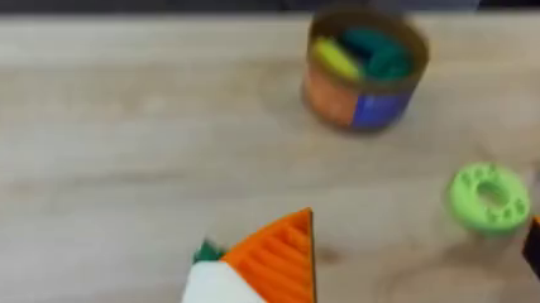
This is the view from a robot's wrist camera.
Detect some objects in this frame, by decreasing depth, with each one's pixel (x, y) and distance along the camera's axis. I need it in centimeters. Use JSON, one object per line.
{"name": "green object", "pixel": [484, 197], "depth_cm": 53.0}
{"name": "green object", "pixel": [386, 58], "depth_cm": 52.0}
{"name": "small round container", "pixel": [343, 102], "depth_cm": 51.0}
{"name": "yellow object", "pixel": [328, 49], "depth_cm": 50.5}
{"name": "green object", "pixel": [208, 251], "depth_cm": 42.6}

